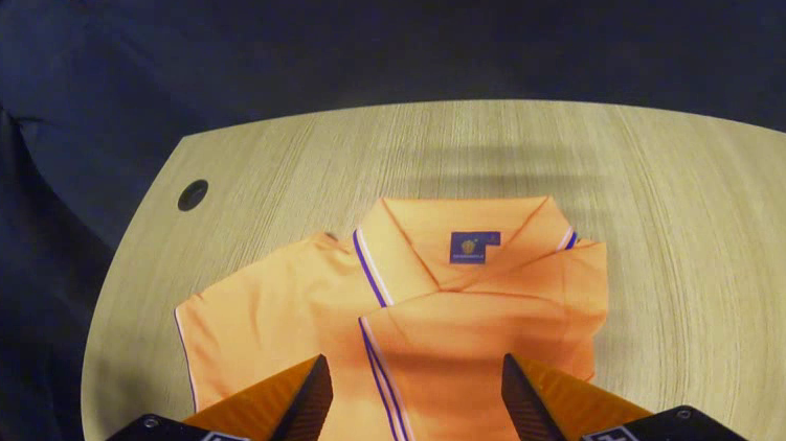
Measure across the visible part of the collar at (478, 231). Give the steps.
Physical span ≈ 17.7 cm
Edge pixels: (358, 258), (561, 214)
Span in the image = sqrt((561 - 358)^2 + (258 - 214)^2) = 208 px
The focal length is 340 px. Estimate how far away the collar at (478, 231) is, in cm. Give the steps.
Distance from the camera = focal length * physical span / span in the image = 340 * 17.7 / 208 = 28.9 cm
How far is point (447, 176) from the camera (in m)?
0.316
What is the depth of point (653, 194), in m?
0.263
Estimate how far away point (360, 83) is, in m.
0.349
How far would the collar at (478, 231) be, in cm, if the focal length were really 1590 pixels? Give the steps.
Distance from the camera = focal length * physical span / span in the image = 1590 * 17.7 / 208 = 135.3 cm
